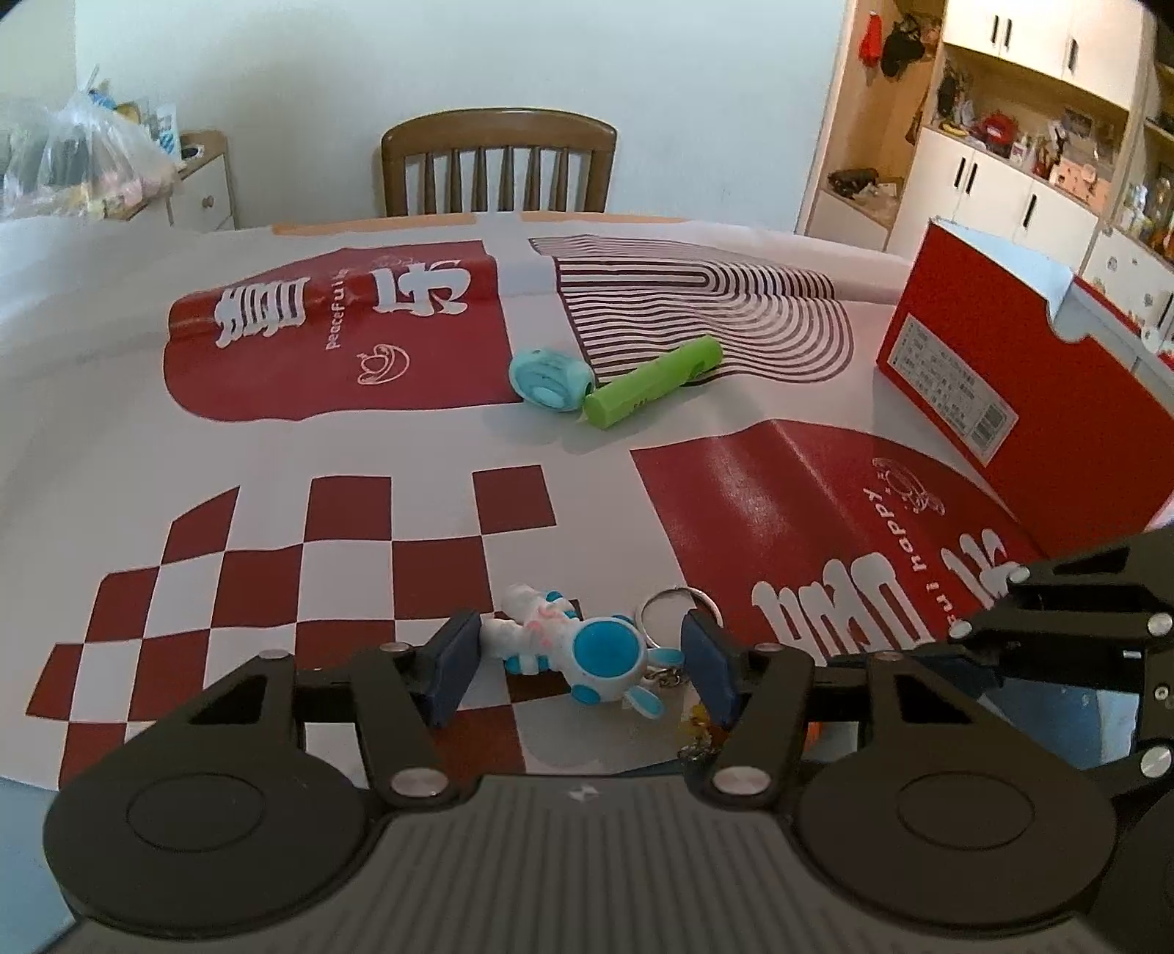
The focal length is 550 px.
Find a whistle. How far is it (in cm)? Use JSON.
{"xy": [654, 382], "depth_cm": 25.1}
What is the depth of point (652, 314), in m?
0.320
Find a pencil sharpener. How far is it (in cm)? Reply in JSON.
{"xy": [549, 375], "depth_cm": 23.9}
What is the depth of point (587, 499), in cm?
21.6
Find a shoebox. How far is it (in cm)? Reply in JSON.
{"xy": [1021, 397], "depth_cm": 22.4}
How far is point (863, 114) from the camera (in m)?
2.196
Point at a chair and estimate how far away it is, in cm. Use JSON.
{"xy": [499, 132], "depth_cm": 87.7}
